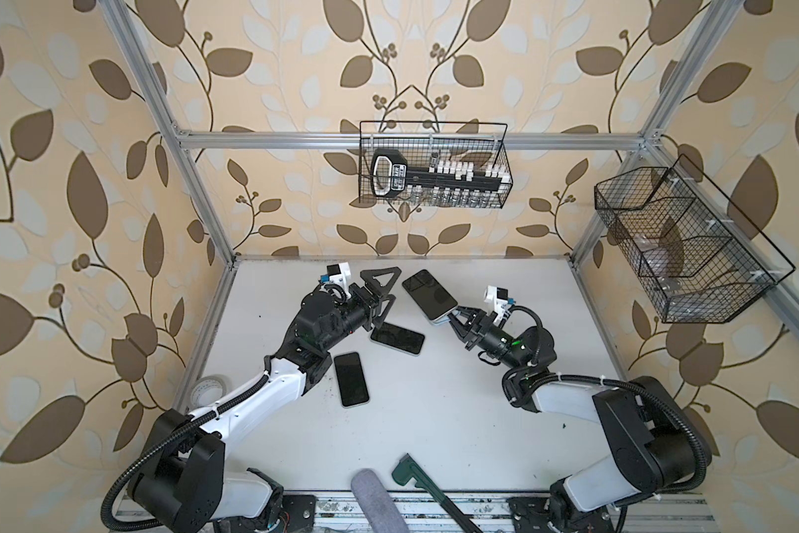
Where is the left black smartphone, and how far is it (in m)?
(352, 383), 0.931 m
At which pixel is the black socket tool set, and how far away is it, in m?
(441, 182), 0.850 m
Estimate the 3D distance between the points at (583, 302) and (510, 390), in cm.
56.5
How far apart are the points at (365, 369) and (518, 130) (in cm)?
73.1
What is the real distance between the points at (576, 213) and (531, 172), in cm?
22.0
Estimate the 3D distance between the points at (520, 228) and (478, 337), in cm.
58.9
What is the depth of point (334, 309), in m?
0.61
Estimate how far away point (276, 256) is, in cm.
125.8
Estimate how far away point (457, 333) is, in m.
0.77
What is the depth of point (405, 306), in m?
0.78
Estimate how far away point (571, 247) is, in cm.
123.4
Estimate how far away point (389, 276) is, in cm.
69.3
